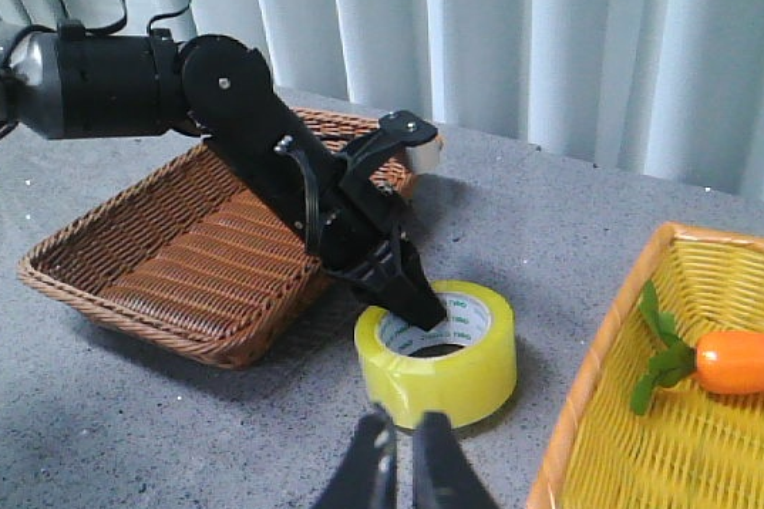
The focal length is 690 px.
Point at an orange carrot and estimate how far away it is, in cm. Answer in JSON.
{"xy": [736, 360], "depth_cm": 44.1}
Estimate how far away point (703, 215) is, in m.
0.641
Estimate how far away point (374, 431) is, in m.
0.104
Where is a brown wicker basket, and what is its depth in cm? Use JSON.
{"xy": [182, 263], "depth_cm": 64.2}
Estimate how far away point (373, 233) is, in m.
0.462
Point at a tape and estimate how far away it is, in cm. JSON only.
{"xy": [464, 384], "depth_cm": 43.8}
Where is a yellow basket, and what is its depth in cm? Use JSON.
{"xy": [710, 494], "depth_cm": 40.4}
